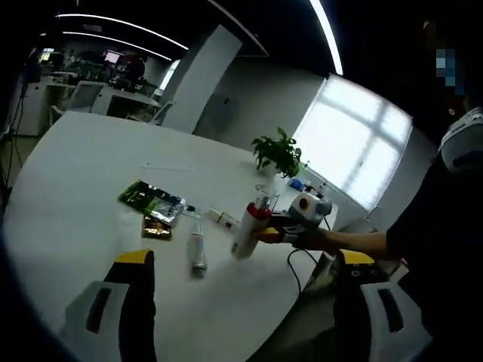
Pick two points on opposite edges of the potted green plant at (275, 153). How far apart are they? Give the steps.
Real size ~ 31.8 cm
Endpoints: (267, 137), (287, 176)
Size in pixels = sqrt((287 - 267)**2 + (176 - 137)**2) = 44 px
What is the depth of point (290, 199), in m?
0.988
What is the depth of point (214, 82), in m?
2.703
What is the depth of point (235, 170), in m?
0.928
